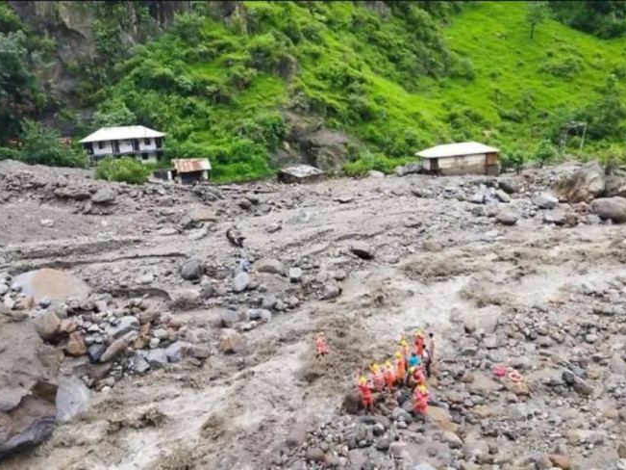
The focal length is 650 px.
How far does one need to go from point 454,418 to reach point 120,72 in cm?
3917

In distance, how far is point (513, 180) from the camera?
32677mm

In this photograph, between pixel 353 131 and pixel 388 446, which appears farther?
pixel 353 131

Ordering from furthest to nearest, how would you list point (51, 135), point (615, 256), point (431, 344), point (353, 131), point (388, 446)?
point (353, 131) > point (51, 135) > point (615, 256) > point (431, 344) > point (388, 446)

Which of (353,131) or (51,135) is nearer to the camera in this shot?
(51,135)

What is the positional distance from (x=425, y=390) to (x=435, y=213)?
13267 mm

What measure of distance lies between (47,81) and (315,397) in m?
37.7

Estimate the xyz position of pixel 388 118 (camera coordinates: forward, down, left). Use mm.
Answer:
(46326, -8230, -5402)

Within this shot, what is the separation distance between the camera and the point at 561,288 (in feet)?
70.0

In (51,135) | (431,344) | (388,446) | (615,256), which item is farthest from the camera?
(51,135)

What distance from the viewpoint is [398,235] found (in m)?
25.1

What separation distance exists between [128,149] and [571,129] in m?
32.9

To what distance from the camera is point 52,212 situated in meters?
26.0

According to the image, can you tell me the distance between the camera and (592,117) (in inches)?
1990

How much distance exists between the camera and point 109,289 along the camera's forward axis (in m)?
20.6

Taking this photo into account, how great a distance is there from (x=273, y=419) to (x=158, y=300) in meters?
6.73

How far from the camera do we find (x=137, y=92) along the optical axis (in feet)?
146

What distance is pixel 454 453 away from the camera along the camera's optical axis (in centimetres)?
1387

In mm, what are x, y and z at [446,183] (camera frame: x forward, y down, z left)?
(32655, -2582, -6713)

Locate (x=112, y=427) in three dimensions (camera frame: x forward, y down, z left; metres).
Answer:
(15.59, 4.53, 4.74)

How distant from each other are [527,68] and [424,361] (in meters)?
51.9

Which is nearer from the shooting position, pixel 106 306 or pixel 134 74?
pixel 106 306

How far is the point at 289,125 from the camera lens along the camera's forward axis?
42033 millimetres
